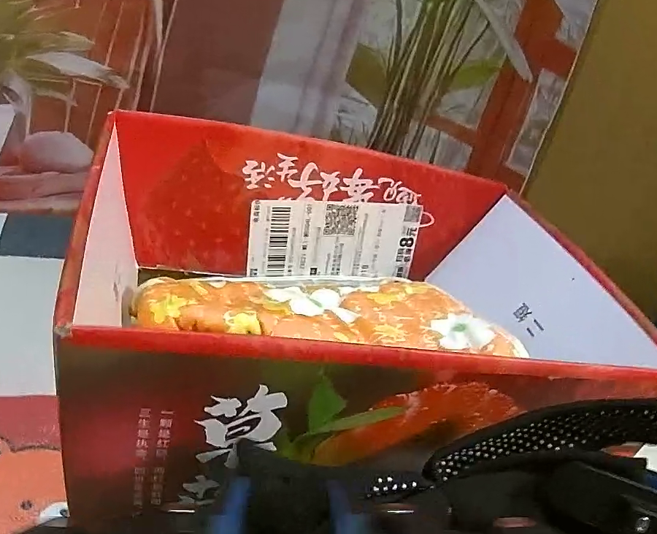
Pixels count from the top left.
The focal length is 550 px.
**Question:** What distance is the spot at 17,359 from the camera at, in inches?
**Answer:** 10.6 in from the camera.

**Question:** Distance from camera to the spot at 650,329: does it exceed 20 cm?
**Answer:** Yes.

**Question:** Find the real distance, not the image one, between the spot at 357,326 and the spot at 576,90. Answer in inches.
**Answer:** Looks like 21.8 in.

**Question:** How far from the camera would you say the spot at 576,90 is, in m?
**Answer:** It's 0.638 m away.

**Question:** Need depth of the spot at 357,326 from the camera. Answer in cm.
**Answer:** 26.7 cm, roughly.

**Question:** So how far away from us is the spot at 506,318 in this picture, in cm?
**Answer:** It's roughly 34.9 cm from the lens.

